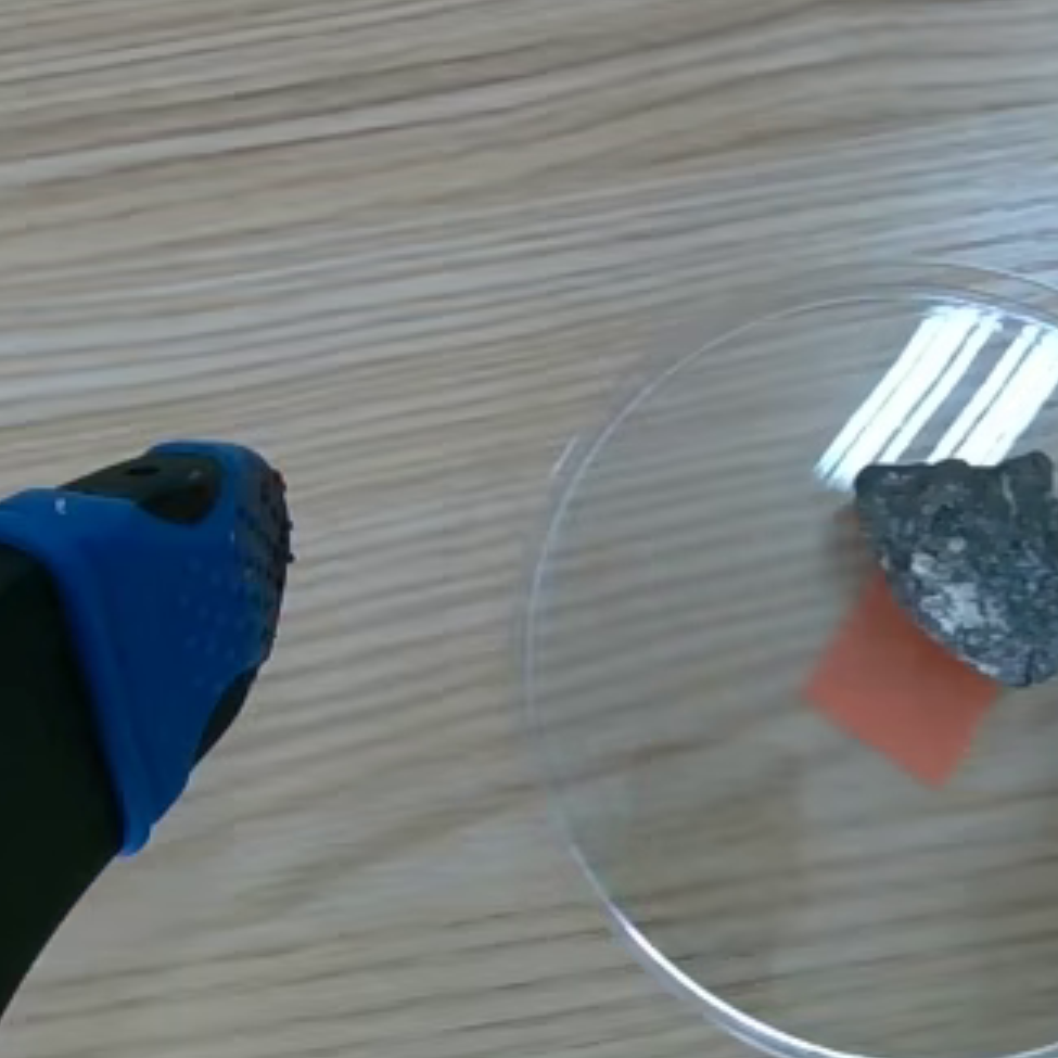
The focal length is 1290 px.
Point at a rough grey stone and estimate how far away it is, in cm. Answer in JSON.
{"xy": [981, 564], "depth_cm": 14.0}
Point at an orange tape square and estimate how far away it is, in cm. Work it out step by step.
Pixel: (900, 701)
Edges: (833, 633), (978, 726)
Apparent size = √((978 − 833)² + (726 − 633)²) = 172 px
Real size ≈ 2.1 cm
Distance from the camera = focal length × real size / apparent size = 1290 × 2.1 / 172 = 15.8 cm
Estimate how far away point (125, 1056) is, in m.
0.145
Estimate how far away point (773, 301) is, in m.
0.170
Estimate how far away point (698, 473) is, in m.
0.164
